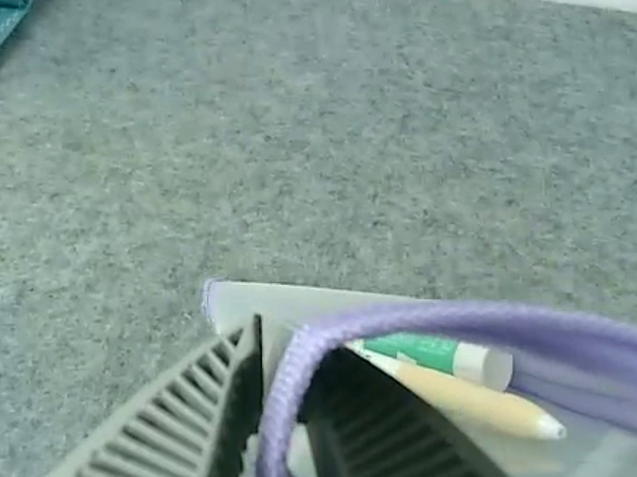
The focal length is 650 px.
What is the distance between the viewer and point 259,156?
375 mm

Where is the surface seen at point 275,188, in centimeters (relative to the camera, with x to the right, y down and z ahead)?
(-2.4, -2.8, 36.3)

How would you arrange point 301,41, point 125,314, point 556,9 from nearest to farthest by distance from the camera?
point 125,314 → point 301,41 → point 556,9

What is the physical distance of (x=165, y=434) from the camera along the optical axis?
0.317ft

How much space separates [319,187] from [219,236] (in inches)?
2.51

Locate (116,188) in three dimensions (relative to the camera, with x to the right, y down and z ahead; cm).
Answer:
(-11.0, -2.7, 35.5)

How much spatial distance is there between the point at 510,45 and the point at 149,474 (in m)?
0.42

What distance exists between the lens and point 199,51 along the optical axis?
16.64 inches

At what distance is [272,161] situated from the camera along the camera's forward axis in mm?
374

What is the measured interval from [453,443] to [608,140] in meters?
0.36

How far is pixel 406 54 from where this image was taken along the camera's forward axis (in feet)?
1.43

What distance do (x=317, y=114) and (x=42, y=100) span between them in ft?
0.54

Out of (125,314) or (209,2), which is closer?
(125,314)

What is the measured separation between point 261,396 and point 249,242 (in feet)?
0.73

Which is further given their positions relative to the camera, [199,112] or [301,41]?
[301,41]

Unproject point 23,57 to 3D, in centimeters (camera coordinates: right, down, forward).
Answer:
(-18.4, -11.3, 40.8)

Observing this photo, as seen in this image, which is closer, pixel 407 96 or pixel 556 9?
pixel 407 96

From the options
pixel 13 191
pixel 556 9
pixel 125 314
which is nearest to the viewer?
pixel 125 314

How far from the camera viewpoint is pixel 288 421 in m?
0.11

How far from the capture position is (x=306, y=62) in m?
0.42

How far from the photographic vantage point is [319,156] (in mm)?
378

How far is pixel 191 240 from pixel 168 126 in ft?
0.28

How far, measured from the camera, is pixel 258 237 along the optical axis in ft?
1.12
